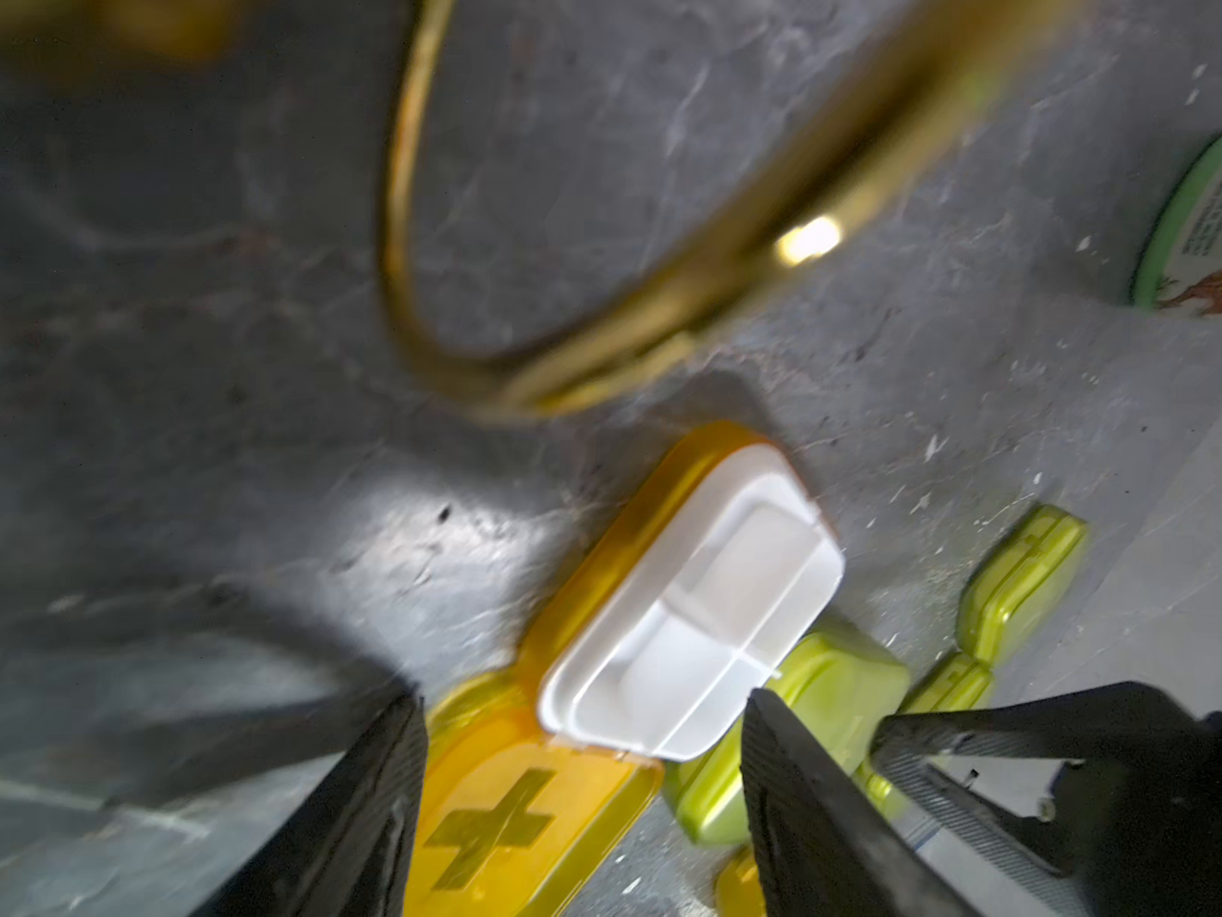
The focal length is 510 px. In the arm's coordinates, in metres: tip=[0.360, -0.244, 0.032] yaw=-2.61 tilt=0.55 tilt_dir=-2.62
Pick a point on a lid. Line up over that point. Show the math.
Lid: pixel (511, 818)
Where the gripper would land: (580, 724)
Gap right in the picture ≈ -0.012 m
Gap up in the picture ≈ -0.035 m
Picture right, in the arm's axes = (cos(yaw), sin(yaw)) = (cos(-2.61), sin(-2.61)) = (-0.862, -0.507)
Picture up, in the arm's axes = (-sin(yaw), cos(yaw)) = (0.507, -0.862)
Move = gap right × picture right + gap up × picture up = -0.012 × (-0.862, -0.507) + (-0.035) × (0.507, -0.862) = (-0.007, 0.036) m
Target = tip + move = (0.360, -0.244) + (-0.007, 0.036) = (0.353, -0.208) m
Length of the move = √((-0.007)² + 0.036²) = 0.037 m
Lined up to begin with (within 0.02 m)? 0.037 ≥ 0.02, so no
